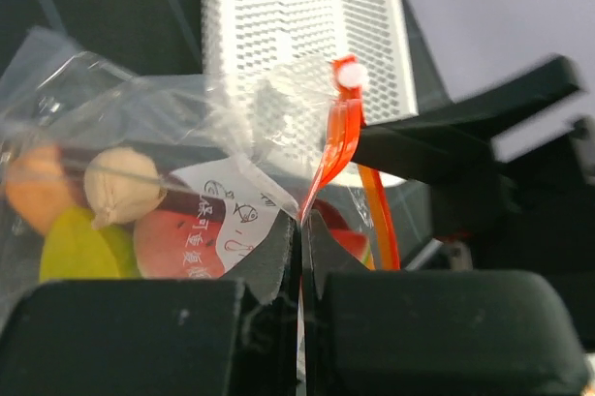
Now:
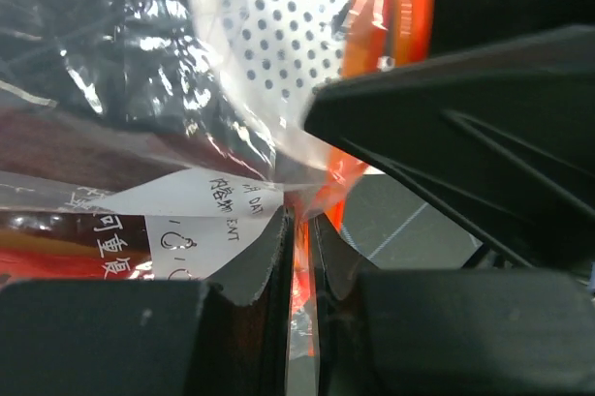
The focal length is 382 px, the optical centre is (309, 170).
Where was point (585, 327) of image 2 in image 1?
on the gripper
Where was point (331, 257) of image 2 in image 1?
on the gripper
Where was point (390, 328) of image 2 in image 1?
on the gripper
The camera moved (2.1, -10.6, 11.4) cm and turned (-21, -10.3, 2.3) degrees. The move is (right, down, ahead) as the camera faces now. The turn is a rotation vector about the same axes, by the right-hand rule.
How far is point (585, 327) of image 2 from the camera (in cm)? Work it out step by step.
In image 1: it moves with the camera, so can't triangulate
Estimated depth ≈ 3.1 cm
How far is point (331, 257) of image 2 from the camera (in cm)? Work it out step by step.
In image 1: it moves with the camera, so can't triangulate
Estimated depth ≈ 9.3 cm
